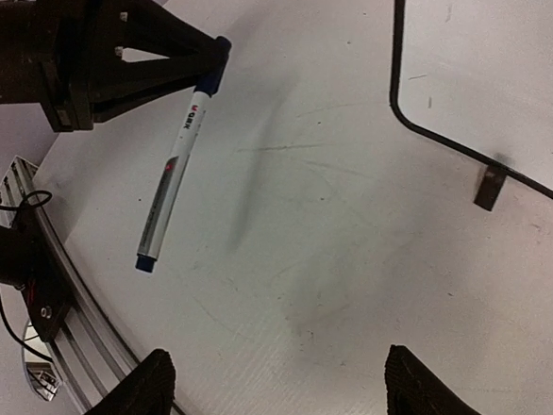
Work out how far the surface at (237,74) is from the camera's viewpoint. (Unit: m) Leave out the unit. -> 0.298
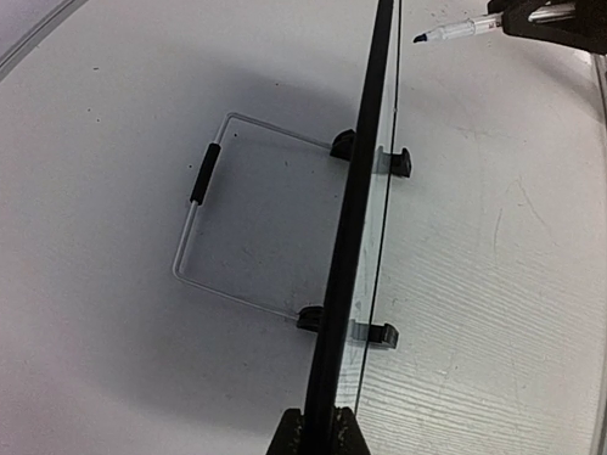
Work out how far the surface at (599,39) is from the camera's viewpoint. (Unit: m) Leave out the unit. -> 0.187
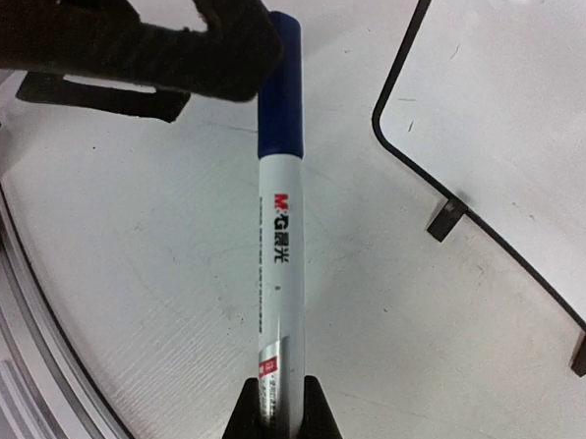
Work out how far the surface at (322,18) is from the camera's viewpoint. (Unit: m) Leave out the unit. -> 0.301
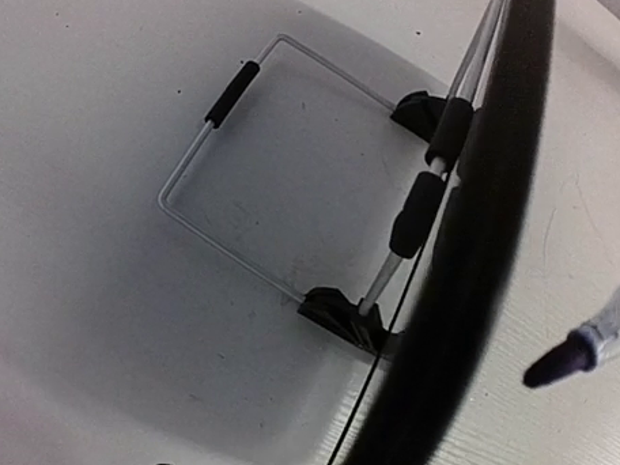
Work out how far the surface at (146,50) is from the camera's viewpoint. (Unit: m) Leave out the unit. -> 0.290
